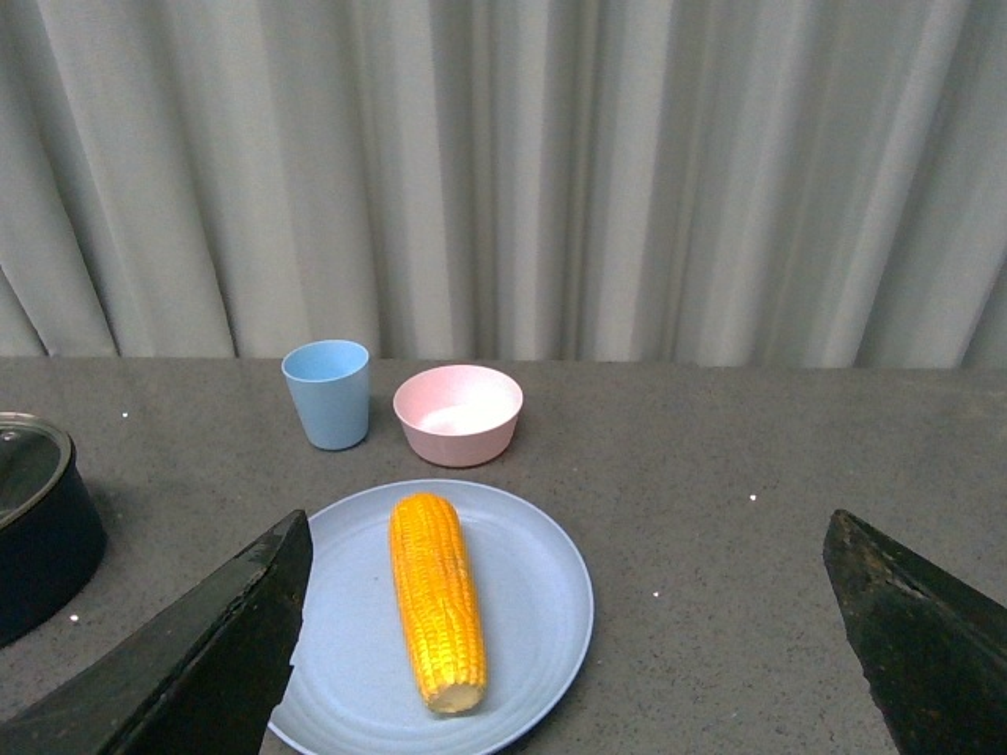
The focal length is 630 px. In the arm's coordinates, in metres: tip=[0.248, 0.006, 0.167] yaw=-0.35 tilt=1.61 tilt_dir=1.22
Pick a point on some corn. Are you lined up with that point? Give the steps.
Corn: at (435, 598)
Spot straight below the gripper: below the picture
Gap right in the picture ≈ -0.055 m
Gap up in the picture ≈ 0.196 m
Picture right, in the arm's axes = (cos(yaw), sin(yaw)) = (cos(-0.35), sin(-0.35)) = (0.939, -0.343)
Picture up, in the arm's axes = (-sin(yaw), cos(yaw)) = (0.343, 0.939)
Move = gap right × picture right + gap up × picture up = -0.055 × (0.939, -0.343) + 0.196 × (0.343, 0.939) = (0.016, 0.203) m
New position = tip + move = (0.248, 0.006) + (0.016, 0.203) = (0.264, 0.209) m
Distance to move = √(0.016² + 0.203²) = 0.204 m
Lined up (within 0.02 m)? 0.204 ≥ 0.02, so no
